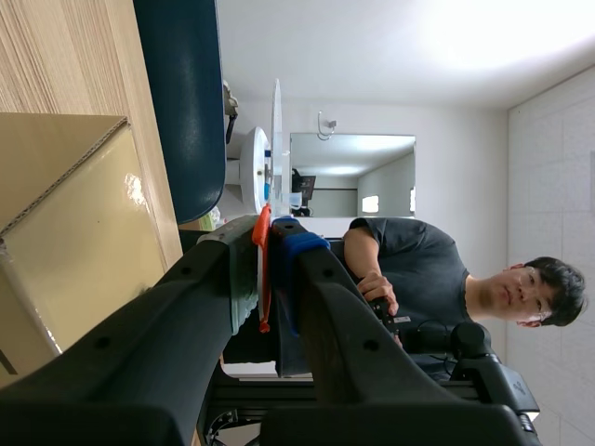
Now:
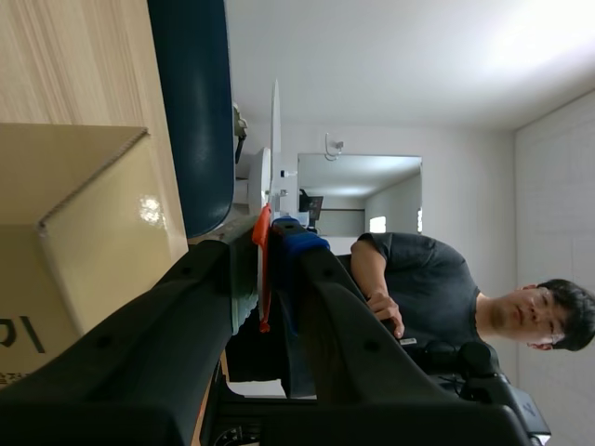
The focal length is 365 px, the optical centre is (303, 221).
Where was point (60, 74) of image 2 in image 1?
[31, 53]
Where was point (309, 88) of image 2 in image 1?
[300, 65]
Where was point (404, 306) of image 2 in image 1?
[397, 285]
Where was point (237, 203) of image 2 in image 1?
[228, 184]
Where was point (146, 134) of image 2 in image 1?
[126, 123]
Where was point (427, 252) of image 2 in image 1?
[418, 236]
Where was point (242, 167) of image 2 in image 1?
[233, 147]
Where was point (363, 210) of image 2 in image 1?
[355, 189]
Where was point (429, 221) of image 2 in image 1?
[421, 201]
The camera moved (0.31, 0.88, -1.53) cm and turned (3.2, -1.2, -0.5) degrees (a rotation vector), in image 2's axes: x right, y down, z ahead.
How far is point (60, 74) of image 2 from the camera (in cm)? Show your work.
Match in image 1: (31, 53)
Lens distortion: small
Without the rotation = (31, 53) rotated by (-3.2, 1.2, 0.5) degrees = (50, 77)
Parallax in x = 50 - 60 = -10 px
Pixels from centre = 50 - 303 = -253 px
Depth = (focal length * move right - pixels from centre * move ahead) / parallax = (365 * 0.31 - (-253) * (-1.53)) / (-10) = (113.15 - 387.09) / (-10) = -273.94 / (-10) = 27.4 cm
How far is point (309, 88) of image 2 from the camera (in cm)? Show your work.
Match in image 1: (300, 65)
Lens distortion: small
Without the rotation = (300, 65) rotated by (-3.2, 1.2, 0.5) degrees = (309, 89)
Parallax in y = 89 - 88 = 1 px, too small to triangulate
Estimated depth ≈ 219.8 cm
